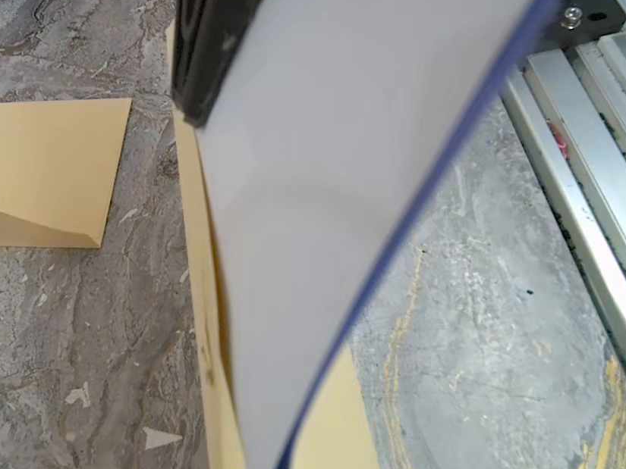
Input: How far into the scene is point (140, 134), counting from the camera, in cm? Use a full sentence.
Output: The z-distance from the camera to point (140, 134) is 32.2cm.
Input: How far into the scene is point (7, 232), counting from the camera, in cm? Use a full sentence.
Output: The z-distance from the camera to point (7, 232) is 27.6cm.
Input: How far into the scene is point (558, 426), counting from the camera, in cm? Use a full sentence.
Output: The z-distance from the camera to point (558, 426) is 24.9cm.
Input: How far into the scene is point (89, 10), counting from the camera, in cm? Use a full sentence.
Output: The z-distance from the camera to point (89, 10) is 37.7cm.
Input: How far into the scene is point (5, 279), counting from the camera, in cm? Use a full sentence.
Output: The z-distance from the camera to point (5, 279) is 27.8cm.
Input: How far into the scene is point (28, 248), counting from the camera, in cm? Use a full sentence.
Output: The z-distance from the camera to point (28, 248) is 28.7cm.
